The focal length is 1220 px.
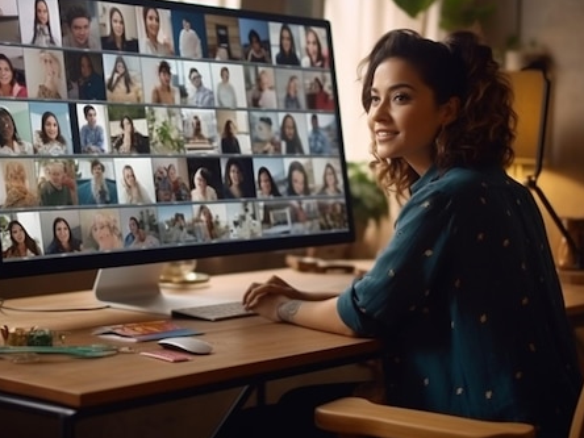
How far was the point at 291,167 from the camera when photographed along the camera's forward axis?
2.88 m

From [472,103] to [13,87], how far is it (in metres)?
0.88

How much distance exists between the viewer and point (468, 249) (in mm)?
2155

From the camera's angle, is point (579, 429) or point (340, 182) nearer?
point (579, 429)

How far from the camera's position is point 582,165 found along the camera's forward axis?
4861 millimetres

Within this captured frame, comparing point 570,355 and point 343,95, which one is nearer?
point 570,355

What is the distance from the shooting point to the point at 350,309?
225 cm

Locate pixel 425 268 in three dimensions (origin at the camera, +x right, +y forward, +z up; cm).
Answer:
(24, 216, -9)

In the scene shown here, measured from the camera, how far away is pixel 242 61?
109 inches

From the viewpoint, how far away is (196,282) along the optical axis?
10.2 ft

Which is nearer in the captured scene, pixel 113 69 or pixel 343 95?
pixel 113 69

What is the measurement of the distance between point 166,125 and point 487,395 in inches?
35.6

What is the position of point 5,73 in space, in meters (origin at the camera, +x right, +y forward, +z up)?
(-0.53, 2.26, 0.27)

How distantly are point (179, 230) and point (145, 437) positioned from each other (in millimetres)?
1253

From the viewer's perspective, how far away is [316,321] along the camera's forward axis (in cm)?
236

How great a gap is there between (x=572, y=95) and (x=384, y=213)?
1065 millimetres

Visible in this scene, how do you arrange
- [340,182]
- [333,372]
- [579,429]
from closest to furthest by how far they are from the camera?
[579,429], [340,182], [333,372]

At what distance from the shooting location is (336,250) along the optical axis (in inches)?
168

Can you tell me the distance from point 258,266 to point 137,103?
1.69 metres

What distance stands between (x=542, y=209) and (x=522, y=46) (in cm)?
67

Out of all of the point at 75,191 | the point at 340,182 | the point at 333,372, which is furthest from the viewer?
the point at 333,372

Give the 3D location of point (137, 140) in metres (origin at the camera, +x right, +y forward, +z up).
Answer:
(-0.32, 2.50, 0.16)

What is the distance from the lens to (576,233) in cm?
368
